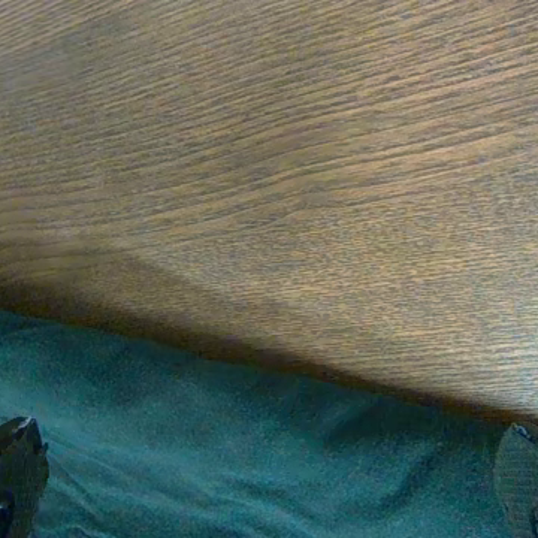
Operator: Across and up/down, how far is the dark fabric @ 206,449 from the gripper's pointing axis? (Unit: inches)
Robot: Go 1.1 in to the left and 3.2 in down.
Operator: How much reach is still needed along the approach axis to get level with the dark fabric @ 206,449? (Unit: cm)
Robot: 7.9 cm.
